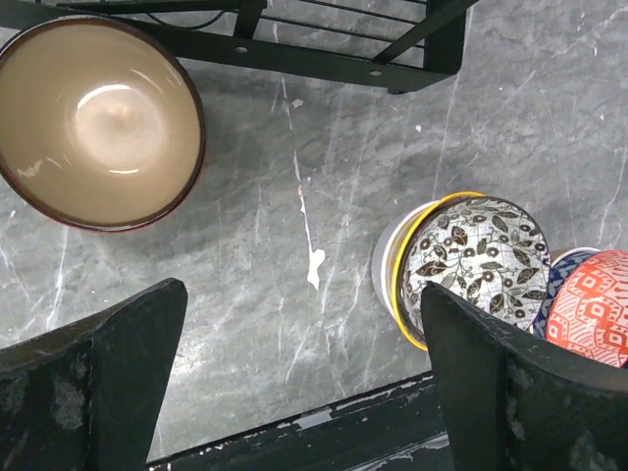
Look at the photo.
| excess range of pixel (375, 171) relative to pixel (34, 269) | 7.4 cm |
| excess range of pixel (353, 307) relative to pixel (478, 406) | 27.3 cm |
| excess range of pixel (601, 151) relative to pixel (176, 183) | 20.0 cm |
| excess range of the red bowl @ (603, 307) relative to pixel (228, 172) | 6.3 cm |
| distance the red bowl @ (603, 307) to pixel (353, 307) | 23.8 cm |
| pixel (375, 171) distance from pixel (601, 151) | 26.7 cm |
